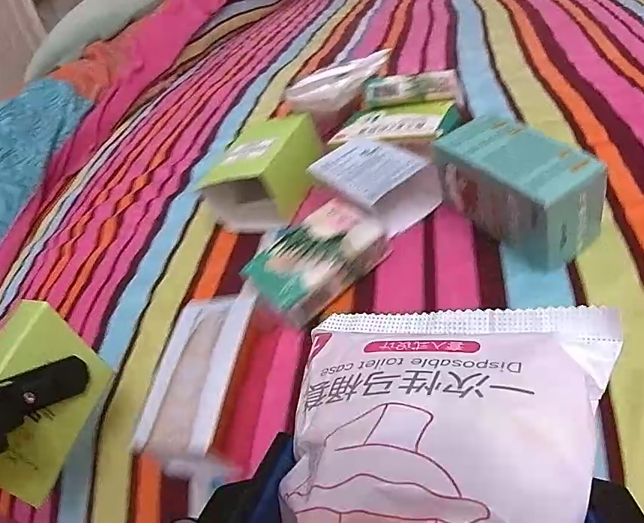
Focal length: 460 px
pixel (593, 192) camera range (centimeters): 19.2
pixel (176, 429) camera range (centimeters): 18.5
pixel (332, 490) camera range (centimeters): 8.0
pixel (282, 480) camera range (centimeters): 9.2
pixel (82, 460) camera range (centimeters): 24.2
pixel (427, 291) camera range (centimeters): 23.0
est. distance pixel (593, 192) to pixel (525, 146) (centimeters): 4.2
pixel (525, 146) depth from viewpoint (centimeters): 21.4
